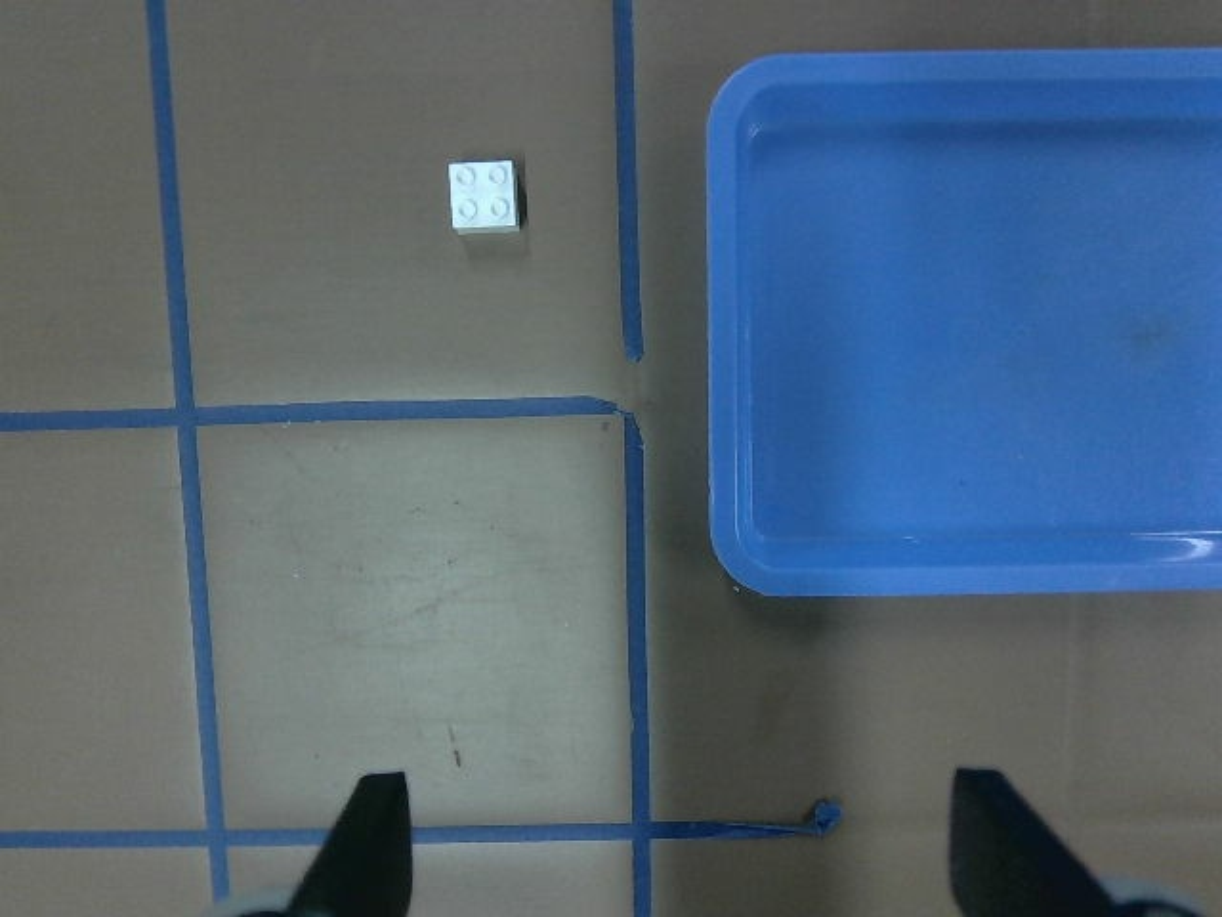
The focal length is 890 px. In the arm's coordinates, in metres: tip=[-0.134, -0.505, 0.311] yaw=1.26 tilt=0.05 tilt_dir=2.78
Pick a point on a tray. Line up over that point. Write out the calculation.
Tray: pixel (965, 243)
Where the gripper would land: (642, 528)
Gap right in the picture: about 0.172 m
Gap up in the picture: about 0.148 m
Picture right, in the arm's axes = (cos(yaw), sin(yaw)) = (cos(1.26), sin(1.26)) = (0.306, 0.952)
Picture up, in the arm's axes = (-sin(yaw), cos(yaw)) = (-0.952, 0.306)
Move = gap right * picture right + gap up * picture up = 0.172 * (0.306, 0.952) + 0.148 * (-0.952, 0.306) = (-0.088, 0.209) m
Target = tip + move = (-0.134, -0.505) + (-0.088, 0.209) = (-0.222, -0.296) m
Length of the move = sqrt((-0.088)^2 + 0.209^2) = 0.227 m
Lined up before moving (within 0.02 m)? 0.227 >= 0.02, so no
